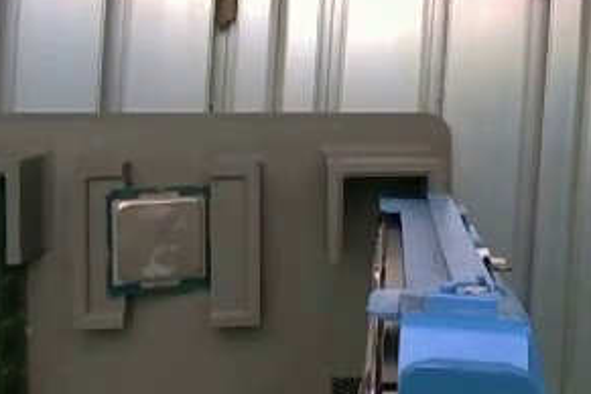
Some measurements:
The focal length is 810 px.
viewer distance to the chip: 28.3 centimetres.
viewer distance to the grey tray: 29.5 centimetres.
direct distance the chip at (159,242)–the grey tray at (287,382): 7.0 centimetres.
